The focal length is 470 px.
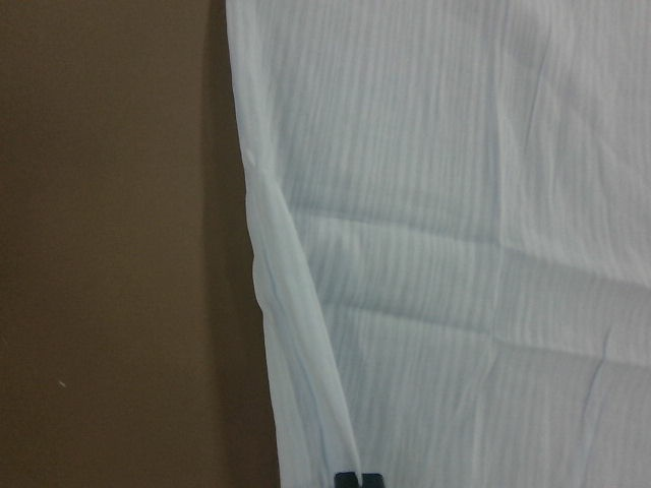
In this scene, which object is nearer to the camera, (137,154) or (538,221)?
(137,154)

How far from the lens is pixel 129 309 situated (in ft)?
0.627

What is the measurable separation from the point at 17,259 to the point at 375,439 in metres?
0.162

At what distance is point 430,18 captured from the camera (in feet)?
0.810

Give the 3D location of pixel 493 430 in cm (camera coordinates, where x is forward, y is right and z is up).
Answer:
(20.9, 7.4, -8.1)

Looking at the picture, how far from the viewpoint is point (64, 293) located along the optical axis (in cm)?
18.8

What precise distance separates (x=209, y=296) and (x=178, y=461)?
0.065 metres

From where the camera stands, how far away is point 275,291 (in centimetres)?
18.6

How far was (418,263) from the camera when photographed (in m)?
0.218

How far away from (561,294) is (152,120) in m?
0.207

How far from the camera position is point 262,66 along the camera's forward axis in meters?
0.224

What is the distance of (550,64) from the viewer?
0.255m

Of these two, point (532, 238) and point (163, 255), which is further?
point (532, 238)

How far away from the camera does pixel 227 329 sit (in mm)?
196

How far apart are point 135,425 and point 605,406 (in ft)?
0.681

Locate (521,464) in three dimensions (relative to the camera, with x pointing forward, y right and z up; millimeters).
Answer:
(208, 86, -96)

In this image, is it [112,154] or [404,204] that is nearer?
[112,154]

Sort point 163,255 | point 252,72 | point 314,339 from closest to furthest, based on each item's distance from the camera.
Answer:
point 314,339 → point 163,255 → point 252,72

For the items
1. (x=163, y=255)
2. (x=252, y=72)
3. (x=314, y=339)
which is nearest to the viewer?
(x=314, y=339)

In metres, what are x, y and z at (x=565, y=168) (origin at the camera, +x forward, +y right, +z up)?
(0.244, 0.123, 0.041)

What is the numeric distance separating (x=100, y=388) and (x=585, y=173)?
24.9cm

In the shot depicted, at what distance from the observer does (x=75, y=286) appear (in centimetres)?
18.9

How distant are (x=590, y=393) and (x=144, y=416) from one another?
197mm
